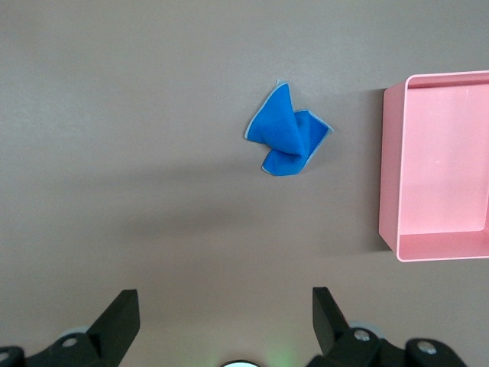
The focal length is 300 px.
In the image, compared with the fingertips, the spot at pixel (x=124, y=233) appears higher.
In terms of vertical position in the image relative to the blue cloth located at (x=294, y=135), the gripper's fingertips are further down.
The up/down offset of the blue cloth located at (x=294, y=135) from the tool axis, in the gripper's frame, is 103 millimetres up.
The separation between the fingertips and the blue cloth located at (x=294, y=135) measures 382 millimetres.
